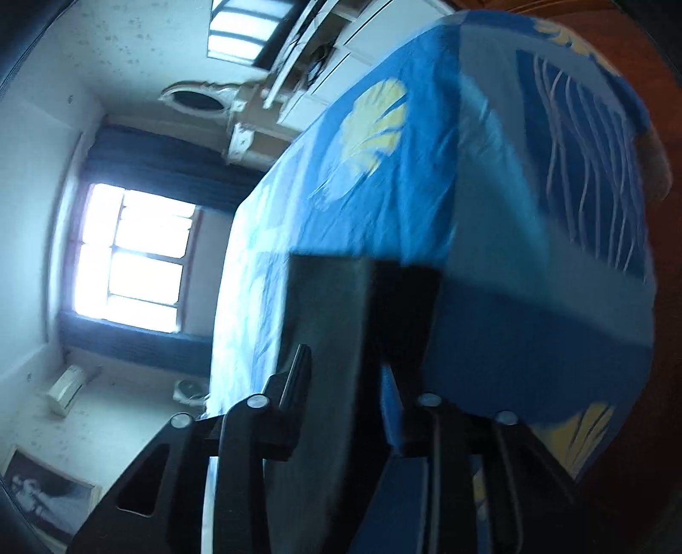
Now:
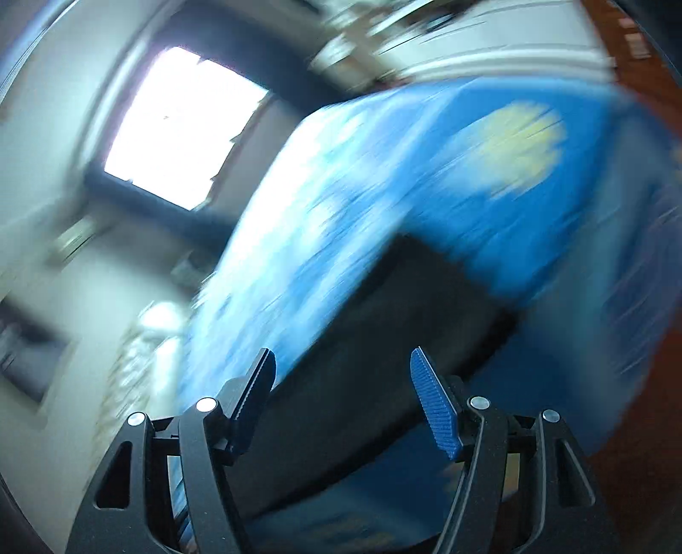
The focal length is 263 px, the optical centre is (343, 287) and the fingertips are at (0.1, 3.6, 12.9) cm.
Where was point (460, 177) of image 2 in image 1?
[336, 183]
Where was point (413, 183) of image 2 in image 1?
[306, 216]
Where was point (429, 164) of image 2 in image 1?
[315, 188]
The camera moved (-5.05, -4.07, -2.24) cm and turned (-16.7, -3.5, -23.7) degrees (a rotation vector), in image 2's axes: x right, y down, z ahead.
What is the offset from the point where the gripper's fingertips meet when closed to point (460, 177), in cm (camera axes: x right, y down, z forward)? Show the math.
Same point in image 1: (336, 183)
Lens distortion: too large to triangulate
Estimated depth ≈ 20.6 cm
Right of the camera ≈ 10.5 cm
Down from the camera ≈ -9.9 cm
Offset = (right, down, depth) − fingertips = (10.5, -9.9, 20.6) − (0.1, 3.6, 12.9) = (10.4, -13.5, 7.7) cm
Is that point where the fingertips would close? no
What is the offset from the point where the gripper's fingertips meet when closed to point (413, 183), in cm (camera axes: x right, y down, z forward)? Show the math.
Same point in image 1: (306, 216)
Lens distortion: too large to triangulate
Estimated depth ≈ 25.9 cm
Right of the camera ≈ 7.4 cm
Down from the camera ≈ -11.1 cm
Offset = (right, down, depth) − fingertips = (7.4, -11.1, 25.9) − (0.1, 3.6, 12.9) = (7.3, -14.7, 13.0) cm
Is that point where the fingertips would close? no
